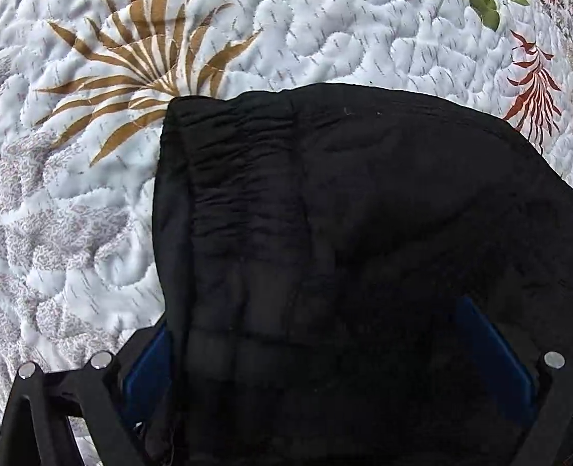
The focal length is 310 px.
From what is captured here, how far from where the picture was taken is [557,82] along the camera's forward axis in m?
0.16

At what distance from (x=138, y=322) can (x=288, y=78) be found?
122mm

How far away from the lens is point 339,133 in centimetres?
12.1

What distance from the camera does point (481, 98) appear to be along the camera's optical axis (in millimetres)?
142

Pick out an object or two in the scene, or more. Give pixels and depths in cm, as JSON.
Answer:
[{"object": "gathered elastic waistband", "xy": [205, 160], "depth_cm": 11.6}]

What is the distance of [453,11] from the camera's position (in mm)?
125

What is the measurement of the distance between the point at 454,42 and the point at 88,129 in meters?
0.19

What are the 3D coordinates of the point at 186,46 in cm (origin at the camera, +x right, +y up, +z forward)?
(-4.3, 7.3, 10.5)

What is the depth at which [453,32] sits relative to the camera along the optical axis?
0.13m

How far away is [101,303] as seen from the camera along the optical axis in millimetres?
118

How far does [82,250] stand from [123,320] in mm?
35

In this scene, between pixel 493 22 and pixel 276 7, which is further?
pixel 493 22

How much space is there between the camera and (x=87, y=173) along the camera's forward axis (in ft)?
0.35

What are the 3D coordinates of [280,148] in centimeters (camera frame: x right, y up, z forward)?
(-0.3, 3.3, 12.0)

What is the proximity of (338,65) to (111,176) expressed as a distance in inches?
4.18

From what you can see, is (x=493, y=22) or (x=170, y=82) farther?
(x=493, y=22)

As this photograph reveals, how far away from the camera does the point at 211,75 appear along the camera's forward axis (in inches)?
4.35
